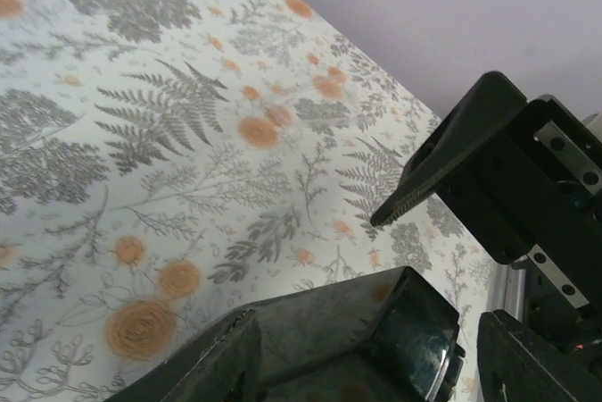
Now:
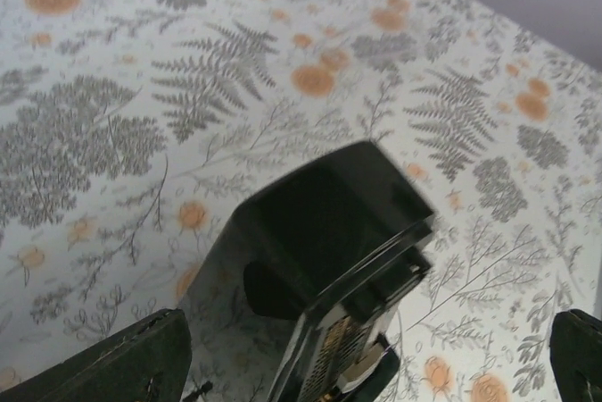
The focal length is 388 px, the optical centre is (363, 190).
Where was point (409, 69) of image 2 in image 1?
[343, 135]
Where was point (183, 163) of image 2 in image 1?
[124, 196]
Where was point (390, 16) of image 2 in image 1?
[329, 84]
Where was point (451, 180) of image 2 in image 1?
[372, 240]
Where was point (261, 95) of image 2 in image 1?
[208, 139]
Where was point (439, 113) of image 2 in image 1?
[365, 177]
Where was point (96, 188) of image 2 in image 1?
[23, 213]
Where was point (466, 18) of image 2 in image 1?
[392, 97]
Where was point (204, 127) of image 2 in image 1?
[149, 162]
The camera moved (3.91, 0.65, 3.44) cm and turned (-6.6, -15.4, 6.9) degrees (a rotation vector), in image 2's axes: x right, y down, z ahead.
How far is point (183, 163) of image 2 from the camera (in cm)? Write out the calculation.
Match in image 1: (124, 196)
Lens distortion: small
Corrected for the turn = (124, 196) rotated by (6.6, 15.4, -6.9) degrees = (249, 173)
Shift in x = 249 - 183 = 66 px
Pixels from centre = 249 - 363 = -114 px
Depth = (focal length × move right - pixels from centre × move ahead) / shift = (388 × 3.91 - (-114) × 3.44) / 66 = (1517.08 - (-392.16)) / 66 = 1909.24 / 66 = 28.9 cm
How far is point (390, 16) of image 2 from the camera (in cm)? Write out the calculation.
Match in image 1: (329, 84)
Lens distortion: small
Corrected for the turn = (329, 84) rotated by (6.6, 15.4, -6.9) degrees = (419, 32)
Shift in x = 419 - 390 = 29 px
Pixels from centre = 419 - 363 = 56 px
Depth = (focal length × move right - pixels from centre × move ahead) / shift = (388 × 3.91 - 56 × 3.44) / 29 = (1517.08 - 192.64) / 29 = 1324.44 / 29 = 45.7 cm
